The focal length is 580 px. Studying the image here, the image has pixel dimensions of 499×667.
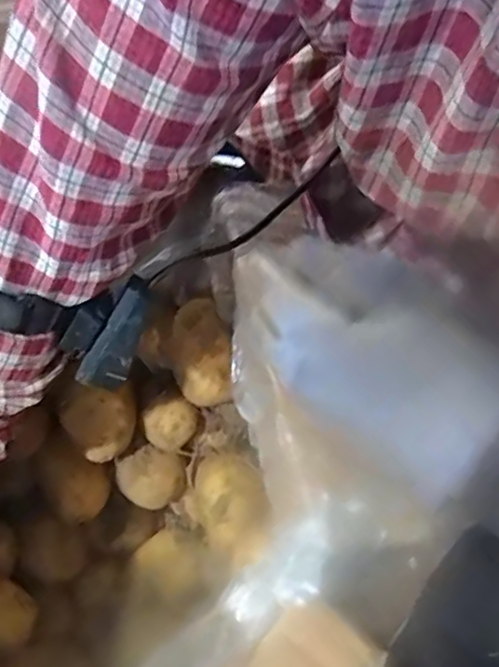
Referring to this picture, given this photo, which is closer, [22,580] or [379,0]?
[379,0]

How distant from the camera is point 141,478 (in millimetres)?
536

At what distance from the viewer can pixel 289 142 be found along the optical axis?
1.514 feet

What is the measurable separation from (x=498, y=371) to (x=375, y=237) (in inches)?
10.11

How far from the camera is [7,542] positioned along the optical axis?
1.772 feet

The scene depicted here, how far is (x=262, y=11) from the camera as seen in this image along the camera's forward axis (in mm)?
222

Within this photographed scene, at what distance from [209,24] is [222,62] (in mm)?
17

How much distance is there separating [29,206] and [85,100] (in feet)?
0.213

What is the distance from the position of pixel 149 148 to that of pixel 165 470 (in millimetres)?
355

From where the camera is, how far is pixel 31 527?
0.554 metres

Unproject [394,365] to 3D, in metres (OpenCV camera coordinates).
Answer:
(0.059, 0.014, 0.242)

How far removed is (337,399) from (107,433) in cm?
29.9

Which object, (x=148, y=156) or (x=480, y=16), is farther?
(x=148, y=156)

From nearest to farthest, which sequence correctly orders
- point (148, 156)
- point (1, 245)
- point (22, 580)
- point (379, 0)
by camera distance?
point (379, 0) < point (148, 156) < point (1, 245) < point (22, 580)

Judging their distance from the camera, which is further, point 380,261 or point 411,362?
point 380,261

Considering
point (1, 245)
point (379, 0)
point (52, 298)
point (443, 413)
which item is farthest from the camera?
point (52, 298)

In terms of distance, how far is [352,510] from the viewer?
28.6 centimetres

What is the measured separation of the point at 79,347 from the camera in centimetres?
34.7

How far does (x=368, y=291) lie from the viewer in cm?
26.5

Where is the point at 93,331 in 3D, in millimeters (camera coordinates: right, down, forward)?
(-93, -1, 343)

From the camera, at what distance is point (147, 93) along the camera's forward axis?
242 millimetres

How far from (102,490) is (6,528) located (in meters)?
0.103

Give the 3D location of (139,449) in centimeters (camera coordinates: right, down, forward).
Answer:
(-10.6, 11.2, 54.5)
